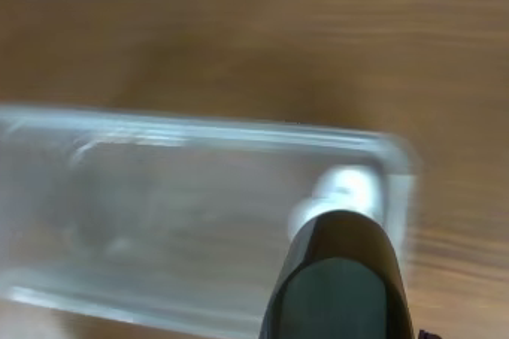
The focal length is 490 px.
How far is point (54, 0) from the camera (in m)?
0.45
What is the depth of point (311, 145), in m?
0.39
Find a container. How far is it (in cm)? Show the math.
Pixel: (124, 209)
Endpoints: (173, 329), (187, 119)
Size in the image = √((187 - 173)² + (329 - 119)²) = 210 px
Physical size ≈ 18.2 cm
Depth = focal length · physical size / size in the image = 490 · 18.2 / 210 = 42.5 cm
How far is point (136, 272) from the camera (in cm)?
42.8
